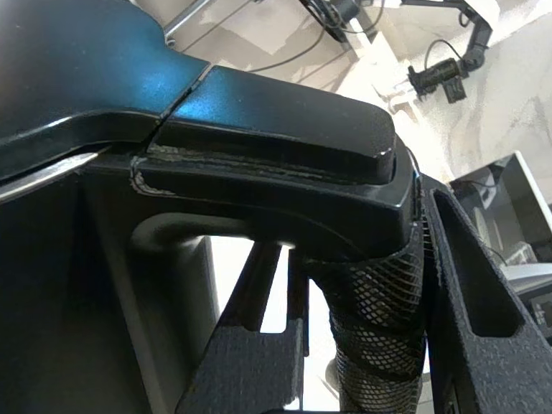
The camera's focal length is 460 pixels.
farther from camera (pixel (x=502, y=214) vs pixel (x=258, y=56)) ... Pixel (x=258, y=56)
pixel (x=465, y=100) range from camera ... 147 cm
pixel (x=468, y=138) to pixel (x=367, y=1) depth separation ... 26 cm
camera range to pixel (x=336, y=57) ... 142 cm
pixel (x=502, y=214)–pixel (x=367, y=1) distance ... 83 cm
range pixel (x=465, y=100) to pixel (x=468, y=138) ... 14 cm
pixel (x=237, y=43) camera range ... 150 cm
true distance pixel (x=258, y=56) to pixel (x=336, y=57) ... 26 cm
